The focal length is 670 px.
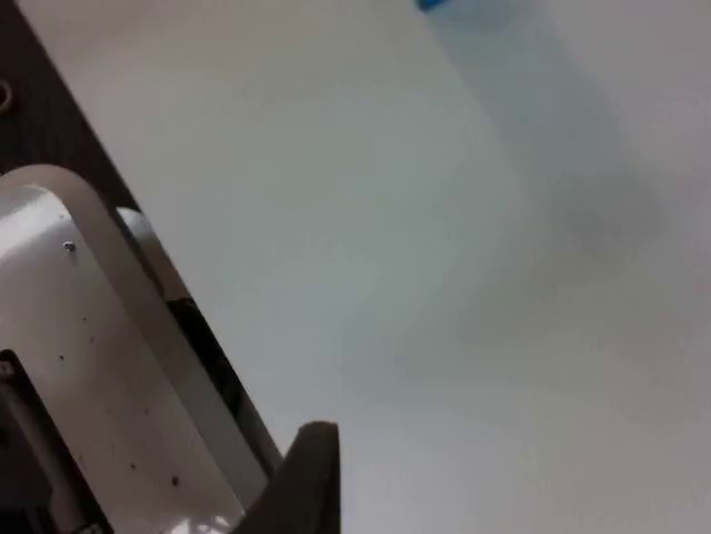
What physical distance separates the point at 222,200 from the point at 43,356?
319 millimetres

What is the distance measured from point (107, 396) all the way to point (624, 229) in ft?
1.413

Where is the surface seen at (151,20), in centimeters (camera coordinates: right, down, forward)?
(-10.8, -14.1, 36.3)

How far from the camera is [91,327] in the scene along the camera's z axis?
0.581 meters

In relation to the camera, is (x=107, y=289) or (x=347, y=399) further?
(x=107, y=289)

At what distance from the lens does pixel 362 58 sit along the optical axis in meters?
0.356

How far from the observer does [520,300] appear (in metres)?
0.335

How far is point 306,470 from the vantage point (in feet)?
0.313

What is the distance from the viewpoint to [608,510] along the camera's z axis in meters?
0.319

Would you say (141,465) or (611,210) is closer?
(611,210)

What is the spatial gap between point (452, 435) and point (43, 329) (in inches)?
15.91

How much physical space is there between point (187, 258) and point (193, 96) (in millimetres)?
86

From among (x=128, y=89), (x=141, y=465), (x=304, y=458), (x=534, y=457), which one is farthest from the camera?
(x=141, y=465)

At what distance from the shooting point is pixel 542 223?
0.340m

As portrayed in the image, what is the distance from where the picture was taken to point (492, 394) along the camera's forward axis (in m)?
0.329

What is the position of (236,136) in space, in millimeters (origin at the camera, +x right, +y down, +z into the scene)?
(-61, -78, 353)

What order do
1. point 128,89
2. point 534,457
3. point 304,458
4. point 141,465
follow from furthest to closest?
1. point 141,465
2. point 128,89
3. point 534,457
4. point 304,458

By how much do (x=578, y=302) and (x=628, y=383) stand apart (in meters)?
0.045

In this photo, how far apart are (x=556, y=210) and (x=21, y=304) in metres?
0.461

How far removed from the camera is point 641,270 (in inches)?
13.16

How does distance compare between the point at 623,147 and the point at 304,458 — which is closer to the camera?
the point at 304,458

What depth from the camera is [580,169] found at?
0.343 m

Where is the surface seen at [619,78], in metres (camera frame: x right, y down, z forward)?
(0.135, -0.106, 0.348)
